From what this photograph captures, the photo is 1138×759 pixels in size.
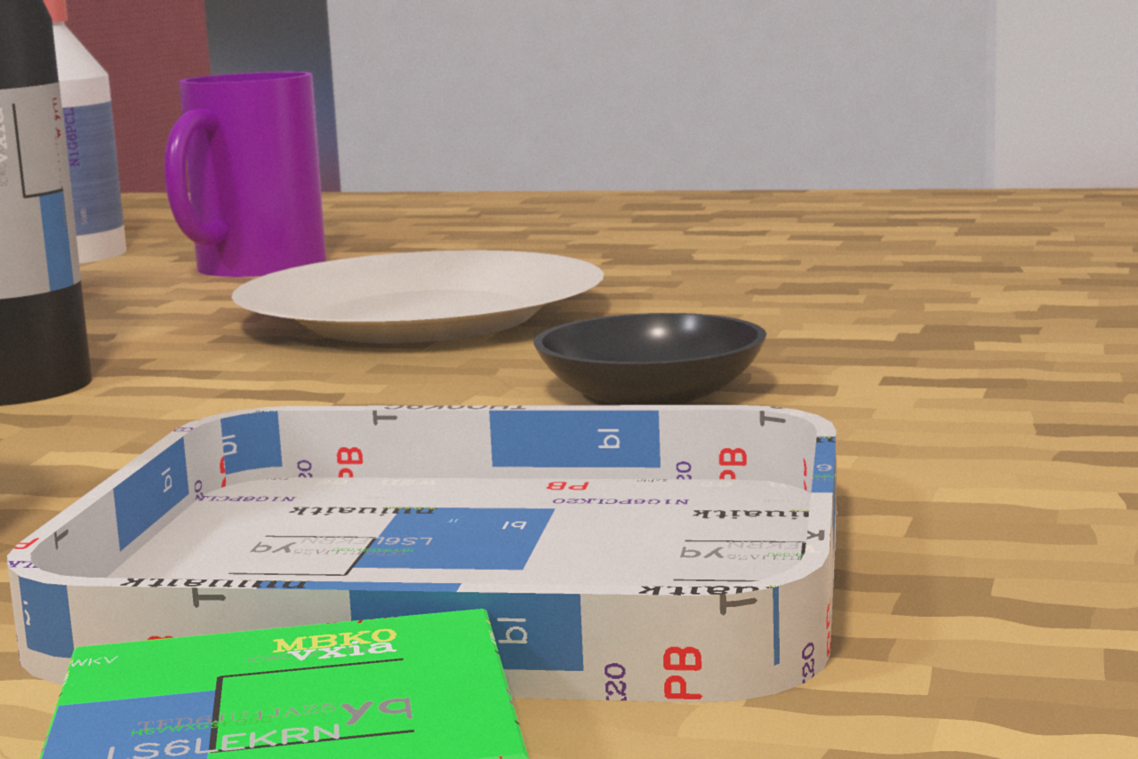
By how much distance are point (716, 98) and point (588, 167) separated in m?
0.158

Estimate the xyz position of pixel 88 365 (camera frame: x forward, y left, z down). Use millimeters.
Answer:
(690, 185, -5)

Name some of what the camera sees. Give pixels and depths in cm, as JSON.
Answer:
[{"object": "mug", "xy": [247, 172], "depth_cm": 89.1}, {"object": "tray", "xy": [468, 528], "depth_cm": 48.9}]

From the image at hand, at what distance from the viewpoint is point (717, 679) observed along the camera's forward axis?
14.88 inches

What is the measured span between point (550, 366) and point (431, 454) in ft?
0.307

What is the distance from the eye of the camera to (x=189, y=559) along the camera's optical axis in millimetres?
474

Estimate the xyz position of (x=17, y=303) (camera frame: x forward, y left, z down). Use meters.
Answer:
(0.656, 0.202, -0.028)

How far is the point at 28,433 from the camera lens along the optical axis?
0.622 meters

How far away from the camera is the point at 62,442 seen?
60.8 centimetres

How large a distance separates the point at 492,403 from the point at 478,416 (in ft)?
0.341

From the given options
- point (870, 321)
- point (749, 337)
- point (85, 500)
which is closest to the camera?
point (85, 500)

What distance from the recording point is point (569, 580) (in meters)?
0.446

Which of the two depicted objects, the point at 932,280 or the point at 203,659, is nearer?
the point at 203,659

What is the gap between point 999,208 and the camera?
101.3 centimetres

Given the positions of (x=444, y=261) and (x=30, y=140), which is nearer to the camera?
(x=30, y=140)

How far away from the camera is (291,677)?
349 millimetres

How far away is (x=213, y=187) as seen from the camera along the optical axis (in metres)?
0.896

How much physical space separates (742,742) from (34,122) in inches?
15.96
